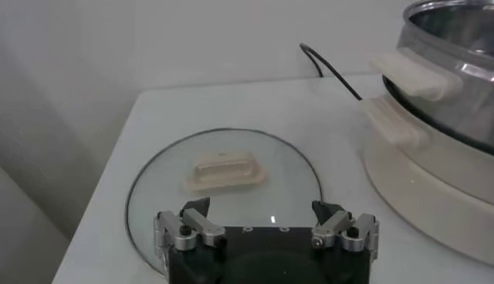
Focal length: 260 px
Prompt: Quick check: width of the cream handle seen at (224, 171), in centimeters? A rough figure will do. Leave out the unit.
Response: 4

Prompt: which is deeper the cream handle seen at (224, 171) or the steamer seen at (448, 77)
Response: cream handle

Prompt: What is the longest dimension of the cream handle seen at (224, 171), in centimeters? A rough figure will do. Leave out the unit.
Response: 9

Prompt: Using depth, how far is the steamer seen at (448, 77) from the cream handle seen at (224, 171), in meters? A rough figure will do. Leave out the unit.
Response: 0.26

